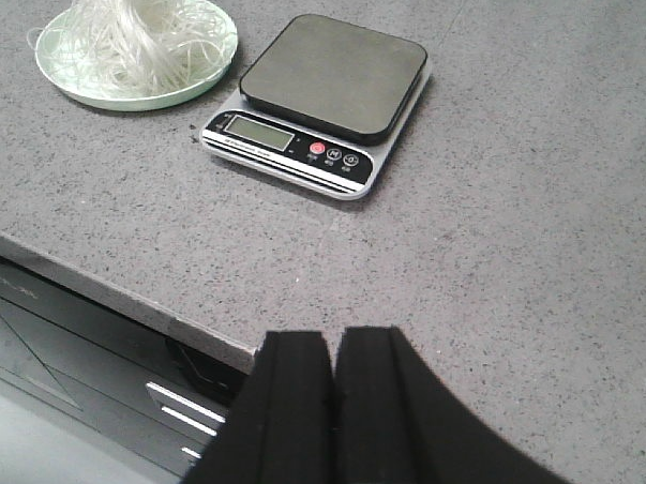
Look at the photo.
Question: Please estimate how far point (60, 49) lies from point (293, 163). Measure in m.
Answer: 0.264

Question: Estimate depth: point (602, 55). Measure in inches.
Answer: 22.0

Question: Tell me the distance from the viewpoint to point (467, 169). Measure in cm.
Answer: 44.5

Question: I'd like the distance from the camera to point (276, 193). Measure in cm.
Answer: 41.7

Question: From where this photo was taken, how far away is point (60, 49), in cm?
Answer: 49.0

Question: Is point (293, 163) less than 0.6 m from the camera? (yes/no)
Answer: Yes.

